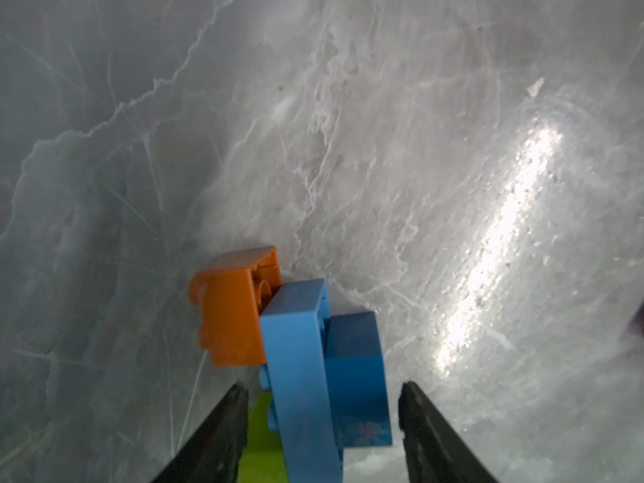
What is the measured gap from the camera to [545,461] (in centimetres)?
11.5

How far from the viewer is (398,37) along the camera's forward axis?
9.8cm

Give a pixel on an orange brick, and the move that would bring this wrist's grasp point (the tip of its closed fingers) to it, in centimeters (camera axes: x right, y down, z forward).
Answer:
[234,308], offset (-3.1, -3.1, -0.8)

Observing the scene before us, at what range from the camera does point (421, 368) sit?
11.6 cm

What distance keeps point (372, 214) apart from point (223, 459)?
86mm

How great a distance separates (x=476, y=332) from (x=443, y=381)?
2.5cm

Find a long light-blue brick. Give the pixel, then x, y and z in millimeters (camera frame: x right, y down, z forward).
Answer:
[298,367], at (-8, 38, 87)

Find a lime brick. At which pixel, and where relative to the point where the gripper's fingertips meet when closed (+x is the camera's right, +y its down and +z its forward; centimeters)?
(262, 439), offset (-1.9, 0.1, -1.9)

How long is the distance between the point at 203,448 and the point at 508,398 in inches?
4.74

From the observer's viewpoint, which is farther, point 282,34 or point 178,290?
point 178,290

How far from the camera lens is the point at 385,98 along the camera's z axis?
0.102 meters

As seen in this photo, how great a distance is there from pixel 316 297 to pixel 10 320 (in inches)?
6.48

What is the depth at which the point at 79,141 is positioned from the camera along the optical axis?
4.75 inches

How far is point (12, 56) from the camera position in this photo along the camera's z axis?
119 millimetres

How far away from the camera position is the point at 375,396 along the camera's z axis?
0.087 m

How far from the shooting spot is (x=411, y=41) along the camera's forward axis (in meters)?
0.098

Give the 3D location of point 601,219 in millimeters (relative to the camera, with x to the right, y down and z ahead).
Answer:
(104, -8, 98)

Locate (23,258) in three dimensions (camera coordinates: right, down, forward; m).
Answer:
(-0.144, 0.007, 0.134)

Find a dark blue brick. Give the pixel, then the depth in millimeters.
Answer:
[356, 367], 86 millimeters

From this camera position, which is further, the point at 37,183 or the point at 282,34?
the point at 37,183
